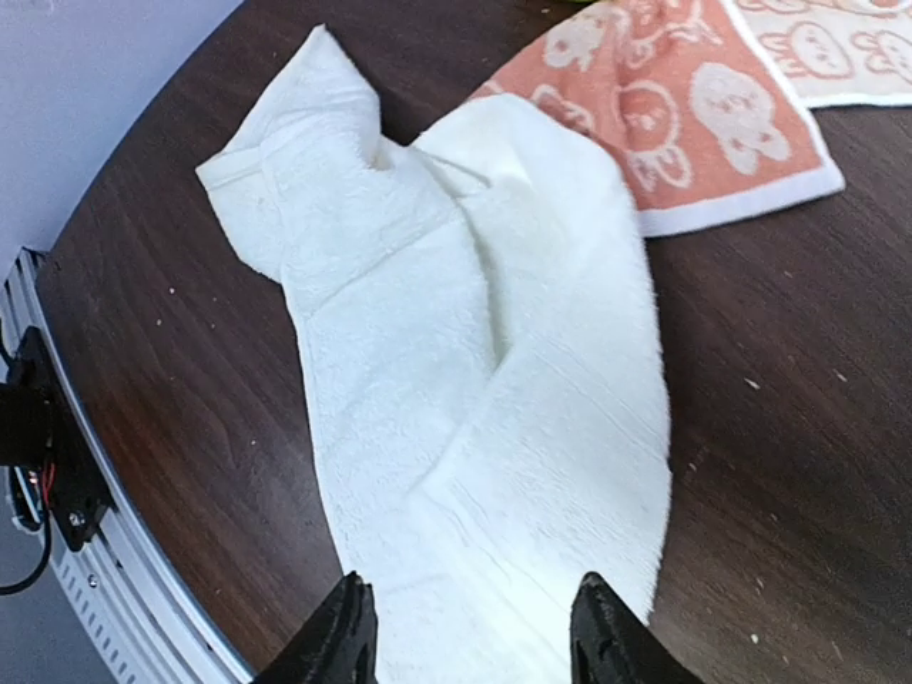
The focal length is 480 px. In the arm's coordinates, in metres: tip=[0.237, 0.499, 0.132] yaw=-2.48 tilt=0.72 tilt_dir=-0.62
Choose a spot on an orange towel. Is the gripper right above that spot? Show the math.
Orange towel: pixel (670, 81)
Spot straight below the gripper: (531, 535)
Error right in the image ≈ 0.088 m
Error up in the image ≈ 0.209 m
Image right, in the arm's axes = (cos(yaw), sin(yaw)) = (cos(-2.48), sin(-2.48)) = (-0.789, -0.614)
Image up, in the arm's axes = (-sin(yaw), cos(yaw)) = (0.614, -0.789)
Move = error right × image right + error up × image up = 0.088 × (-0.789, -0.614) + 0.209 × (0.614, -0.789) = (0.059, -0.219) m
Target = tip + move = (0.237, 0.499) + (0.059, -0.219) = (0.296, 0.280) m
Length of the move = √(0.059² + (-0.219)²) = 0.227 m
Lined up (within 0.02 m)? 0.227 ≥ 0.02, so no
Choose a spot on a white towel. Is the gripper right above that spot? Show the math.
White towel: pixel (460, 271)
Spot straight below the gripper: (531, 535)
Error right in the image ≈ -0.025 m
Error up in the image ≈ 0.112 m
Image right, in the arm's axes = (cos(yaw), sin(yaw)) = (cos(-2.48), sin(-2.48)) = (-0.789, -0.614)
Image up, in the arm's axes = (-sin(yaw), cos(yaw)) = (0.614, -0.789)
Move = error right × image right + error up × image up = -0.025 × (-0.789, -0.614) + 0.112 × (0.614, -0.789) = (0.088, -0.073) m
Target = tip + move = (0.237, 0.499) + (0.088, -0.073) = (0.325, 0.426) m
Length of the move = √(0.088² + (-0.073)²) = 0.114 m
Lined up (within 0.02 m)? 0.114 ≥ 0.02, so no
